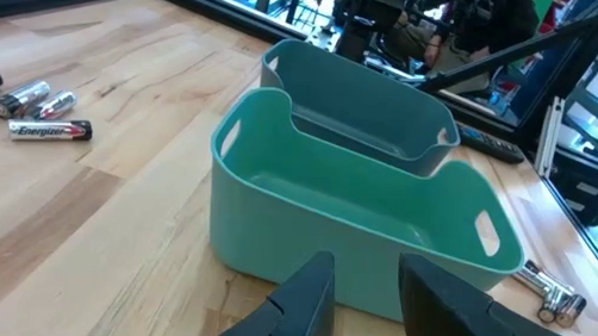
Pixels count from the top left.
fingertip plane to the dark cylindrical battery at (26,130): 17 centimetres
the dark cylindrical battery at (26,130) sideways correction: left by 22 centimetres
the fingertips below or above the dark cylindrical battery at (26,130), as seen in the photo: below
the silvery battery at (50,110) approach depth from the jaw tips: 19 centimetres
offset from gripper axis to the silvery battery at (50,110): left by 22 centimetres, up by 3 centimetres
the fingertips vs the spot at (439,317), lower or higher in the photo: higher
